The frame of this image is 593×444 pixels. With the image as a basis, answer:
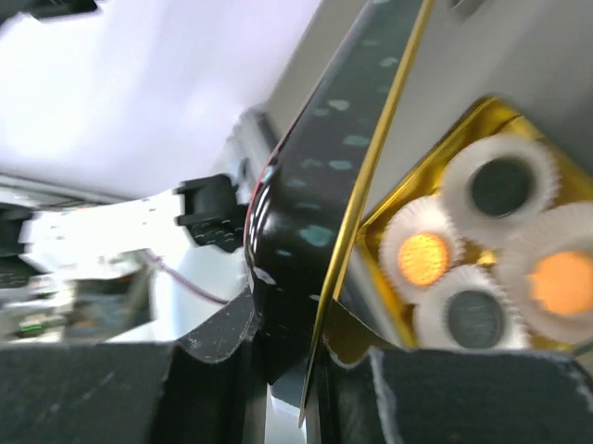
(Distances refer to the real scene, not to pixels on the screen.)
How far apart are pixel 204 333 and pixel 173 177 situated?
0.77 m

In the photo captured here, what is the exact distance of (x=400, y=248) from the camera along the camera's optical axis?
0.35m

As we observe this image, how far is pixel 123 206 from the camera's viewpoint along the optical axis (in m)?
0.45

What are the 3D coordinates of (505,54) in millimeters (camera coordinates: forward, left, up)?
(310, -180, 148)

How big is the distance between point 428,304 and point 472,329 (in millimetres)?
38

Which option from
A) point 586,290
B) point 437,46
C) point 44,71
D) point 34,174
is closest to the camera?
point 586,290

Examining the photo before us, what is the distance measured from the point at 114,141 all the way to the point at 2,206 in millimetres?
278

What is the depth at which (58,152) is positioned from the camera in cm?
67.9

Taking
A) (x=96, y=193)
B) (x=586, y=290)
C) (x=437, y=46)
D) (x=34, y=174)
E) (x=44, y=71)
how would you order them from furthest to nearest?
(x=96, y=193), (x=34, y=174), (x=44, y=71), (x=437, y=46), (x=586, y=290)

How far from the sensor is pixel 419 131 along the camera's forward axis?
0.37 meters

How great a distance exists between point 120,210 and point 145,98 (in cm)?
30.0

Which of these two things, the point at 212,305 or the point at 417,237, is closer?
the point at 417,237

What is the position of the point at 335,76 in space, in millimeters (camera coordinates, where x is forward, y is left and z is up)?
(78, -8, 32)

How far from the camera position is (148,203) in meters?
0.45

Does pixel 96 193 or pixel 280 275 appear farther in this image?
pixel 96 193

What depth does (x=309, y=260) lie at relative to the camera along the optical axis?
0.223ft

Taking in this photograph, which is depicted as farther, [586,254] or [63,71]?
[63,71]

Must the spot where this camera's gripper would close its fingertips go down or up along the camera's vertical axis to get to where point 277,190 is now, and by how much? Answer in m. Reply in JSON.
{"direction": "up", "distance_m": 0.027}

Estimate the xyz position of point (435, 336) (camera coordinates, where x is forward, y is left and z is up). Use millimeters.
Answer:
(296, -115, -91)

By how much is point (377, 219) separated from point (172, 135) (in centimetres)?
52.5

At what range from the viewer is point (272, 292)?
7.5 cm

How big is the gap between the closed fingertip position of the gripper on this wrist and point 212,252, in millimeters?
622

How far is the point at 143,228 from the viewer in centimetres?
44.3

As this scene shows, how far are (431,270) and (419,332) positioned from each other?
5.4cm

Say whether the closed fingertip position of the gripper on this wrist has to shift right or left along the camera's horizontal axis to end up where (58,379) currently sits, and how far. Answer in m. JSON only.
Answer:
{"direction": "left", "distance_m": 0.017}

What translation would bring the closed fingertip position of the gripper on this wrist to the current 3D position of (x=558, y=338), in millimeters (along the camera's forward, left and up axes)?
(80, -171, -52)

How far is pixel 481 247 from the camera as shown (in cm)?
27.7
